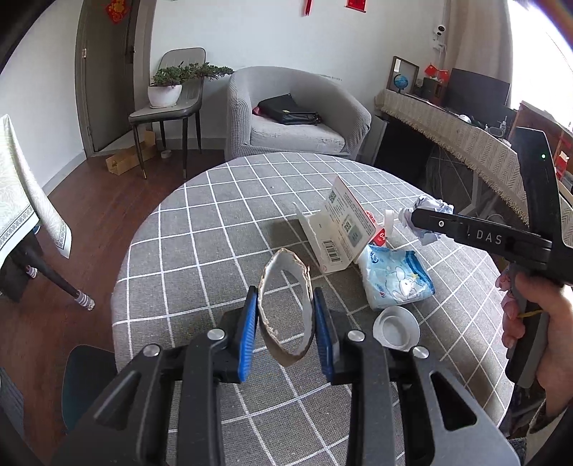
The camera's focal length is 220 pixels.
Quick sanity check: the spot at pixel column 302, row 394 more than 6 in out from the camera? nope
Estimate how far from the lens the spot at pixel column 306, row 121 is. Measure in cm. 107.9 cm
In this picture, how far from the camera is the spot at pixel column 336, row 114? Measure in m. 1.054 m
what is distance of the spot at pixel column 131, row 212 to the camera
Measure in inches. 37.3 in
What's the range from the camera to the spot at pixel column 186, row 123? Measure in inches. 40.0 in
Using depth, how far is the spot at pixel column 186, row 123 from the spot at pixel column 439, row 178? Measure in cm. 171.7 cm
